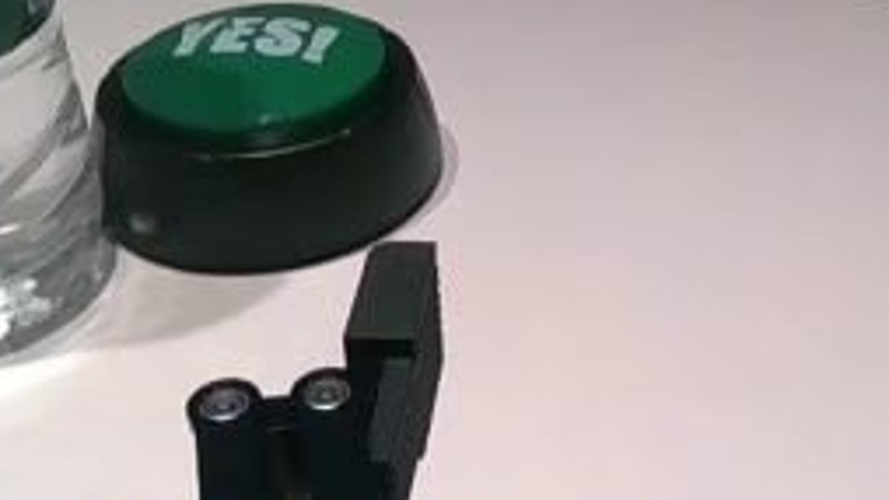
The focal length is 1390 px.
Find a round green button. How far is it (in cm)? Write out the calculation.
Location: (274, 68)
Endpoints: (124, 69), (383, 69)
Size in the image = 383 − 124 = 259 px
Real size ≈ 6.1 cm
Depth = focal length × real size ÷ size in the image = 1390 × 6.1 ÷ 259 = 32.7 cm
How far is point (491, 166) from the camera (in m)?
0.361
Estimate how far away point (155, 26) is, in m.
0.430
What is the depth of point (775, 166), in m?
0.361
